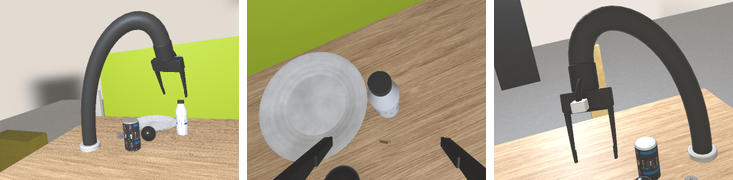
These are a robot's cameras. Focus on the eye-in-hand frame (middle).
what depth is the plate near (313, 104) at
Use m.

That's 0.366 m.

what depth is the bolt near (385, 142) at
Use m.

That's 0.304 m.

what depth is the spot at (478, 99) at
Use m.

That's 0.297 m.

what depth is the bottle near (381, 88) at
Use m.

That's 0.183 m.

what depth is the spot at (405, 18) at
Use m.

That's 0.392 m.

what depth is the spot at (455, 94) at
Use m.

That's 0.310 m.

